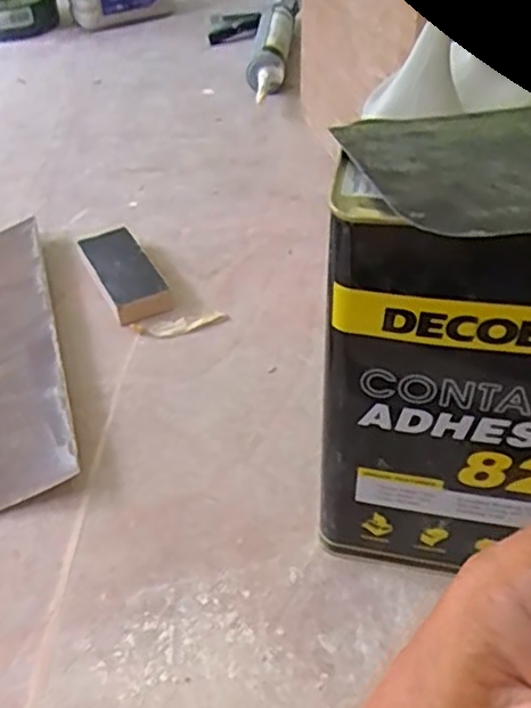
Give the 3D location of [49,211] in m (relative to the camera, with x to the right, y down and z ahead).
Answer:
(-0.248, -0.163, 0.805)

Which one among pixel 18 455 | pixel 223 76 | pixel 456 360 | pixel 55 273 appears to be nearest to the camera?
pixel 456 360

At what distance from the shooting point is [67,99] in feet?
3.600

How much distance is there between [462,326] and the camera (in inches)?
12.00

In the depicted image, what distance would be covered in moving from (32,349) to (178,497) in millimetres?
201

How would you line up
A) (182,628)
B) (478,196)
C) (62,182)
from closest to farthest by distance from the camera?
1. (478,196)
2. (182,628)
3. (62,182)

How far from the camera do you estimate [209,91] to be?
105.6cm

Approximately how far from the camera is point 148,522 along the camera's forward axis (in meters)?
0.467

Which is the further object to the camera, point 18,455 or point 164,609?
point 18,455

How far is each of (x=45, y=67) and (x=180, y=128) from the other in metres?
0.412

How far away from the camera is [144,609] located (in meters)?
0.418

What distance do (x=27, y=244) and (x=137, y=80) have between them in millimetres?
544

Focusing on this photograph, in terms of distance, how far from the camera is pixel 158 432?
1.734ft

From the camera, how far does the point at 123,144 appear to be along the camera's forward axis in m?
0.937

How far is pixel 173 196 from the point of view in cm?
83.0

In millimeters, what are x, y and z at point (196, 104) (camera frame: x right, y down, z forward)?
(-100, -359, 1029)

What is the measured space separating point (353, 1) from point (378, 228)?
21.23 inches

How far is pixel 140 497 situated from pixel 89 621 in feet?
0.308

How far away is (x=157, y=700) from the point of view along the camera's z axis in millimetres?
378

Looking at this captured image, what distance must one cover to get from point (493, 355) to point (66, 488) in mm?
309

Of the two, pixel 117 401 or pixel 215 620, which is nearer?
pixel 215 620

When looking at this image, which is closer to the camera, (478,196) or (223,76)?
(478,196)

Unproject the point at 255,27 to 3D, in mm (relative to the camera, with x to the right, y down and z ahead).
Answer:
(-17, -542, 1197)
